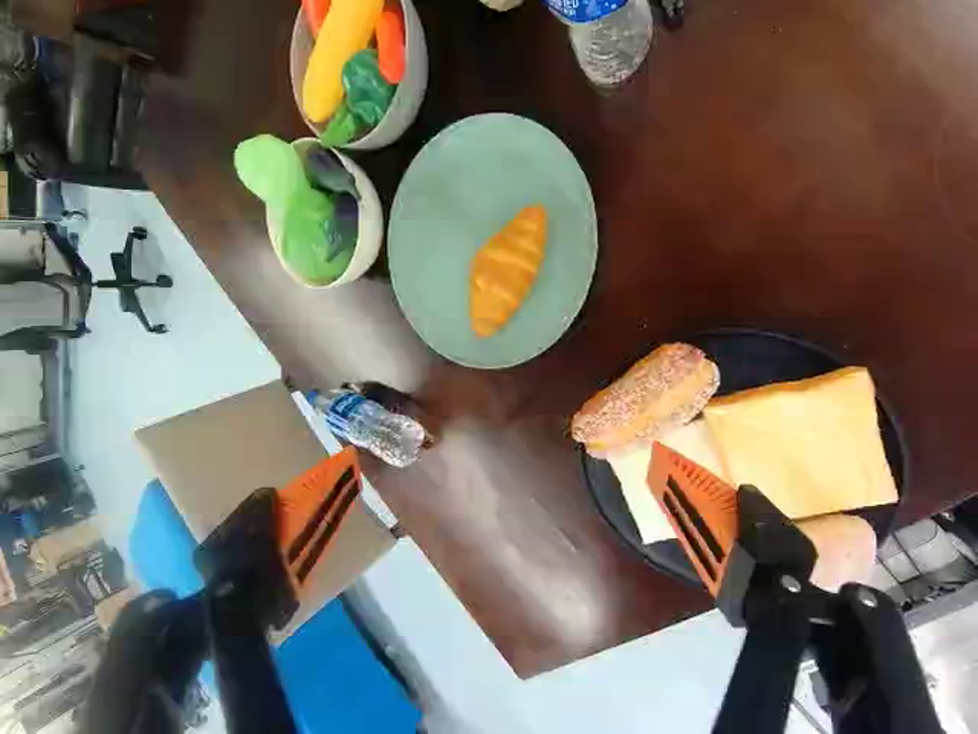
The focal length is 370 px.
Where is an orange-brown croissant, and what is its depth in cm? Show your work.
Location: (508, 271)
Opposite edges: (471, 320), (545, 209)
Size in pixels = √((545 − 471)² + (320 − 209)²) = 133 px
Actual size ≈ 13.0 cm
Distance = focal length × actual size / size in pixels = 370 × 13.0 / 133 = 36.2 cm
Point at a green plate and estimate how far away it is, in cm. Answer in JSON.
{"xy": [434, 228], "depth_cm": 42.4}
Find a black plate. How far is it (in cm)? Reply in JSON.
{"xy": [607, 514], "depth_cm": 39.6}
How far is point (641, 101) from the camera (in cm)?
31.6
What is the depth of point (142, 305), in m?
2.295
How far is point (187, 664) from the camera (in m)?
0.104
